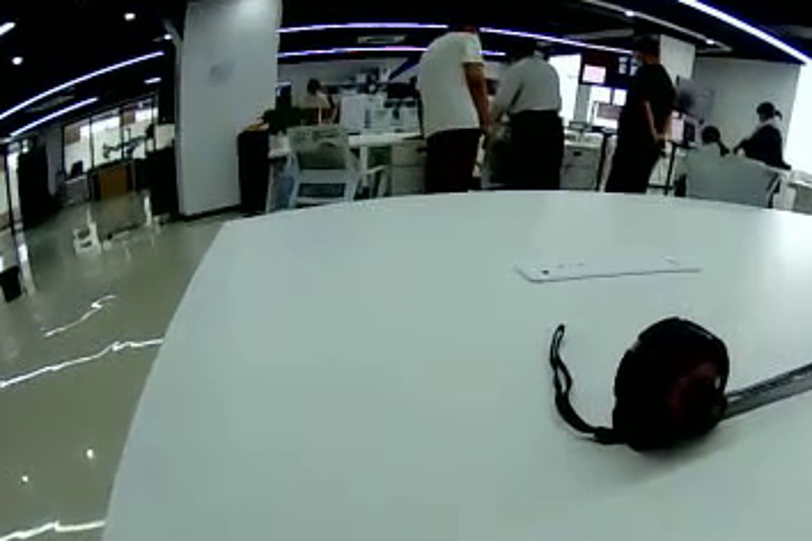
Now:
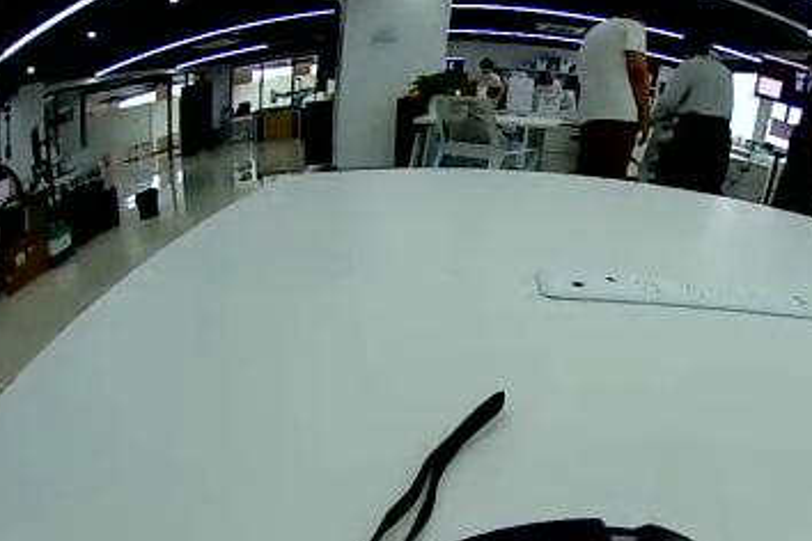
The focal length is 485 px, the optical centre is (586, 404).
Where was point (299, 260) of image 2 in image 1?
[344, 280]
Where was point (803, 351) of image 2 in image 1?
[682, 289]
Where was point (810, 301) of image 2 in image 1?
[676, 260]
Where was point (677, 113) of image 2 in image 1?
[511, 112]
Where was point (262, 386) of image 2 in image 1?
[419, 346]
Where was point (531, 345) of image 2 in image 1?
[547, 306]
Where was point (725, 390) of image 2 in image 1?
[652, 313]
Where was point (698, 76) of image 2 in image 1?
[528, 76]
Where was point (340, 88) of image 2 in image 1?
[180, 132]
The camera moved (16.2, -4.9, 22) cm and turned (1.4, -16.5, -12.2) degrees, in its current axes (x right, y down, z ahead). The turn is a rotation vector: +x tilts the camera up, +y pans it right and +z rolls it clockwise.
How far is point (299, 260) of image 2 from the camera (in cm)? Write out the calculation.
Match in image 1: (344, 280)
Lens distortion: too large to triangulate
Depth by eye ~ 36.9 cm
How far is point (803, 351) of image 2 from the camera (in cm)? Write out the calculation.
Match in image 1: (682, 289)
Lens distortion: too large to triangulate
Depth by eye ~ 35.0 cm
